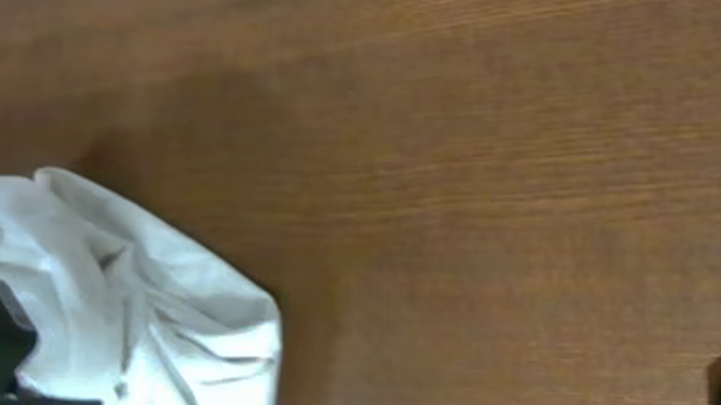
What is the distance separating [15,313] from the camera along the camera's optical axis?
11.30 inches

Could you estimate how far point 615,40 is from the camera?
32.5 centimetres

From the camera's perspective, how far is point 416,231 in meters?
0.369

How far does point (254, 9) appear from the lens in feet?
1.388

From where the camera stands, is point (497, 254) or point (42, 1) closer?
point (497, 254)

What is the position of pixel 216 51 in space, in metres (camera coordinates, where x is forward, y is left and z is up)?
(0.435, 0.084, 0.090)

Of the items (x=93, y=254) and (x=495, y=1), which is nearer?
(x=495, y=1)

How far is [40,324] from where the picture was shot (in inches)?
13.35

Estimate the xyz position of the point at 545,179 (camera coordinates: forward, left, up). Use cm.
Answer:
(33.7, -9.4, 1.2)

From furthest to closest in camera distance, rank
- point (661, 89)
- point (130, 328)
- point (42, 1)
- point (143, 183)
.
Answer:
point (42, 1) → point (143, 183) → point (130, 328) → point (661, 89)

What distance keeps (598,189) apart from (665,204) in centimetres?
3.3

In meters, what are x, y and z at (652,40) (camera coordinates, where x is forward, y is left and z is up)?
(0.316, -0.140, 0.077)

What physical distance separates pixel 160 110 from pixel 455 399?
0.848 feet

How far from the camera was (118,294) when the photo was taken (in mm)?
383

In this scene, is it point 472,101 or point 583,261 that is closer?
point 583,261

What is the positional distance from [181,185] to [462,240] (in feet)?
0.619

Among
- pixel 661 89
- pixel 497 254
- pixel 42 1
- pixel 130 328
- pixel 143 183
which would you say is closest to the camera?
pixel 661 89

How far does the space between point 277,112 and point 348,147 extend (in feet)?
0.172

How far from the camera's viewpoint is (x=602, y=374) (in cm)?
31.9

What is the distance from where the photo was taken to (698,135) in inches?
11.98

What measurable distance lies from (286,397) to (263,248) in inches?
3.52

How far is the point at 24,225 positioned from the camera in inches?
14.18

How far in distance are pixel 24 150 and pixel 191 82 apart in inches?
5.92
